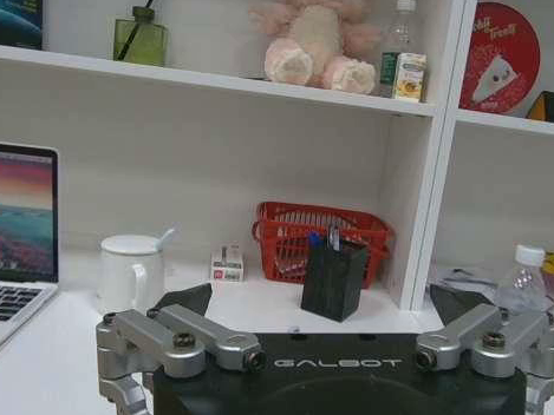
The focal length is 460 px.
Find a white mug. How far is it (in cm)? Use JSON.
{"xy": [132, 275], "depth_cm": 60.9}
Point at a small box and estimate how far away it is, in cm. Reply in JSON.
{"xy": [227, 263], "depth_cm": 83.2}
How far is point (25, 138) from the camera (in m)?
0.833
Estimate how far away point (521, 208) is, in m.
1.024
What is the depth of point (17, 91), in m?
0.894
